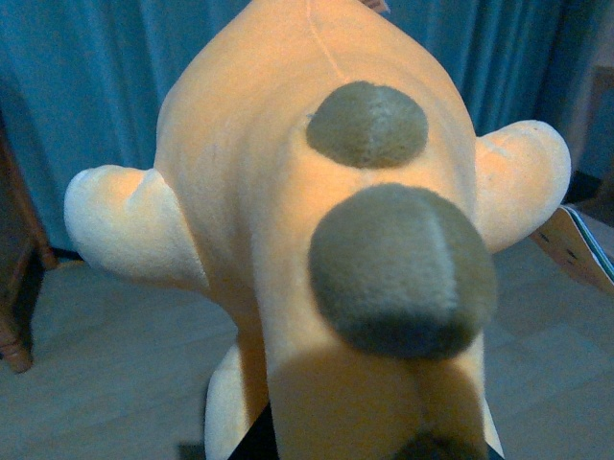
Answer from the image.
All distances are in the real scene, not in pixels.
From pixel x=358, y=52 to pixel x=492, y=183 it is 0.061 m.
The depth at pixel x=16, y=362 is 0.720 m.
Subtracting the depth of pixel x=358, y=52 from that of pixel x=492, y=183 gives 0.022 m.
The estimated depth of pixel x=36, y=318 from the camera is 0.848 m.
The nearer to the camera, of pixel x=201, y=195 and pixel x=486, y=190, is pixel x=201, y=195.
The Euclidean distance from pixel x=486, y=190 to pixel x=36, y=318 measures 1.003 m.
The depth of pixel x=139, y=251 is 0.113 m.
